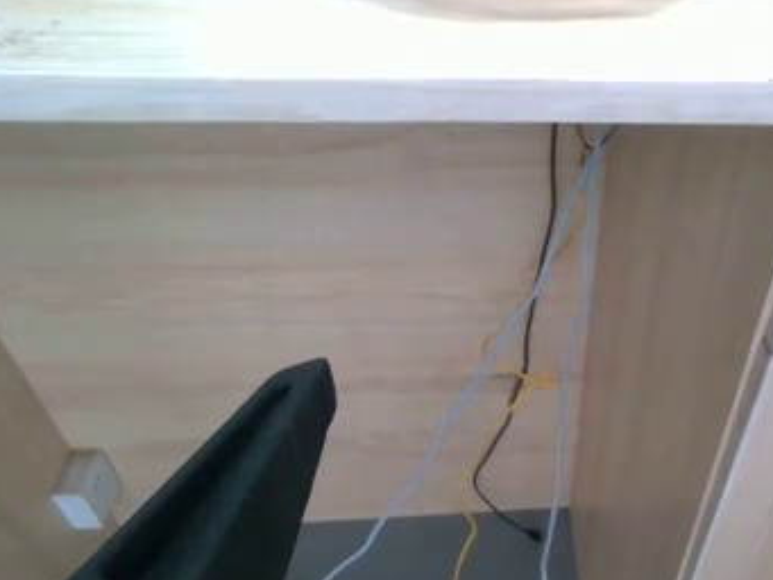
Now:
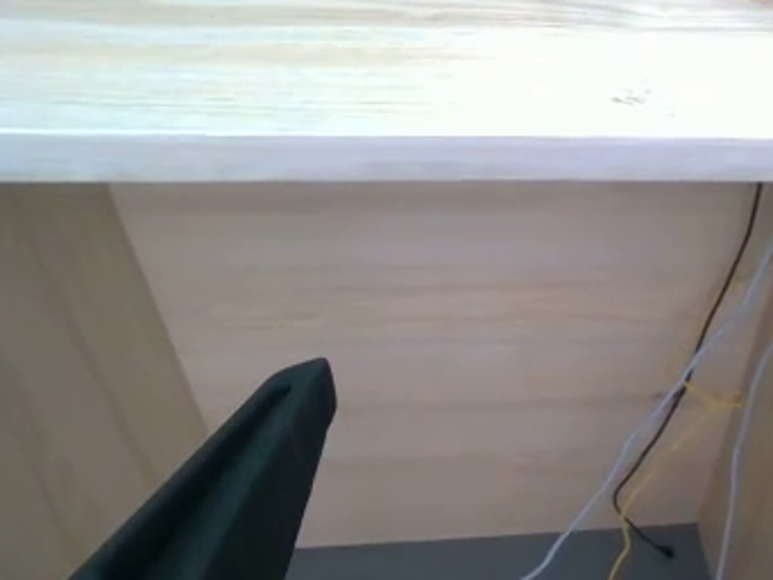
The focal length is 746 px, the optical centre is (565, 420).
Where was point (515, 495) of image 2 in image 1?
[374, 476]
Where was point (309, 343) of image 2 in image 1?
[132, 323]
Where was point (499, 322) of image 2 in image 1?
[316, 302]
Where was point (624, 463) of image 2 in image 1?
[478, 445]
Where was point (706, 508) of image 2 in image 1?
[568, 491]
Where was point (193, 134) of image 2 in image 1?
out of view
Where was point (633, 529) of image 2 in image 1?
[495, 513]
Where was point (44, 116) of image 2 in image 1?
out of view
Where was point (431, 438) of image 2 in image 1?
hidden
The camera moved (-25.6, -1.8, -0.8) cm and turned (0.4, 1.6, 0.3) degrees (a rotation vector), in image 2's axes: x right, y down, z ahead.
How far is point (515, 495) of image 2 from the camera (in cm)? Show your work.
Match in image 1: (374, 476)
Lens distortion: small
Corrected for the turn = (374, 476) rotated by (-0.4, -1.6, -0.3) degrees = (352, 483)
Shift in x = 352 - 515 = -163 px
Pixels from centre = 352 - 565 = -213 px
Depth = (focal length * move right - pixels from centre * move ahead) / shift = (746 * (-25.6) - (-213) * (-0.8)) / (-163) = (-19097.6 - 170.4) / (-163) = -19268 / (-163) = 118.2 cm
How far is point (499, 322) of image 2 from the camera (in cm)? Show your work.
Match in image 1: (316, 302)
Lens distortion: small
Corrected for the turn = (316, 302) rotated by (-0.4, -1.6, -0.3) degrees = (292, 308)
Shift in x = 292 - 499 = -207 px
Pixels from centre = 292 - 565 = -273 px
Depth = (focal length * move right - pixels from centre * move ahead) / shift = (746 * (-25.6) - (-273) * (-0.8)) / (-207) = (-19097.6 - 218.4) / (-207) = -19316 / (-207) = 93.3 cm
